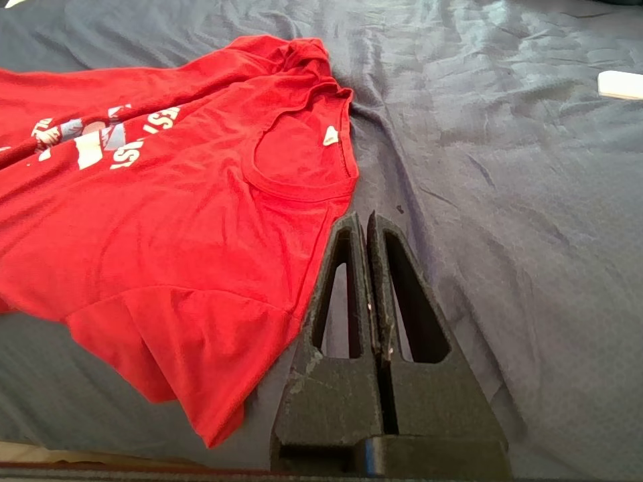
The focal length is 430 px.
(1) Between the spot at pixel (56, 212) and the garment located at (130, 221), what's the distance?
Solution: About 7.1cm, straight-line.
(2) Estimate depth: the spot at pixel (224, 170).
Solution: 39.7cm from the camera.
(3) Report the depth value at the spot at pixel (343, 73).
Solution: Roughly 52.8cm.
(4) What's the z-distance of the garment located at (130, 221) from the camera?
Solution: Approximately 34.4cm.
(5) Can you tell how far the spot at pixel (137, 80) is from the camera?
Solution: Roughly 53.8cm.
